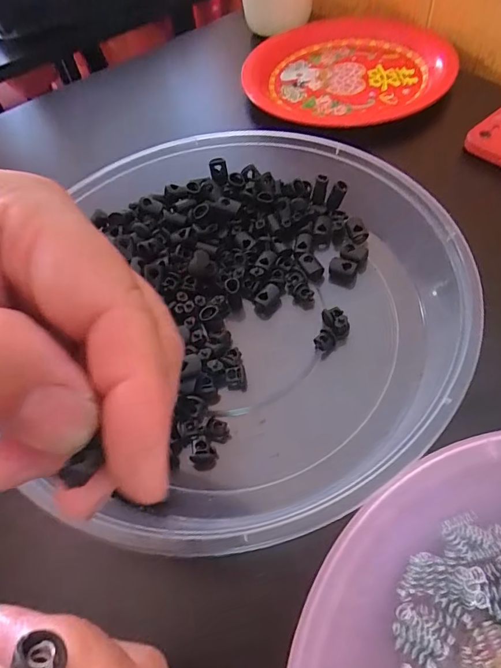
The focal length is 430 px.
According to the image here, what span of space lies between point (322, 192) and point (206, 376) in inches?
5.27

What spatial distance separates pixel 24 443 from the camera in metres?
0.095

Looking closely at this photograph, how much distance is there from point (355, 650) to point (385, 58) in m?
0.409

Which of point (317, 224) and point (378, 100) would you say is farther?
point (378, 100)

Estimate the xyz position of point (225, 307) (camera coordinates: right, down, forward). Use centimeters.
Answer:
(-1.3, -1.4, 23.6)

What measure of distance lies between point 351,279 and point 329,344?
4.8cm

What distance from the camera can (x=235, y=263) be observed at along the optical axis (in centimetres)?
24.6

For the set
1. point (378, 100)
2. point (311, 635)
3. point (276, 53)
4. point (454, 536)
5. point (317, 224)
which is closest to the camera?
point (311, 635)

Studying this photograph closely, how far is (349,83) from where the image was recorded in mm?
348

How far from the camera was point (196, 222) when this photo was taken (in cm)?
25.8

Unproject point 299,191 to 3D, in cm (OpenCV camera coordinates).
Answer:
(2.9, -8.6, 26.1)

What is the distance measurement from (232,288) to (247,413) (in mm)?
68

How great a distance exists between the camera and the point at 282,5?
0.393 metres

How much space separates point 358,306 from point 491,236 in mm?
270

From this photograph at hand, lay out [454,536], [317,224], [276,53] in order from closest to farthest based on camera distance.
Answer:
[454,536] → [317,224] → [276,53]

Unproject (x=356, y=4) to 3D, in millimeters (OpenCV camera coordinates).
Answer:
(99, -308, 405)

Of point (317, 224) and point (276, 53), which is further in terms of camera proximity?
point (276, 53)

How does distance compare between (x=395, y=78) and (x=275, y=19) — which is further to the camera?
(x=275, y=19)

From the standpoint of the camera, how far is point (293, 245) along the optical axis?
253mm

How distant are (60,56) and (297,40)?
393mm

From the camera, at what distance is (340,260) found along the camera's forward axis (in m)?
0.240

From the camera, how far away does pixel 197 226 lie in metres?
0.258

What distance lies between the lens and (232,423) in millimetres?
206
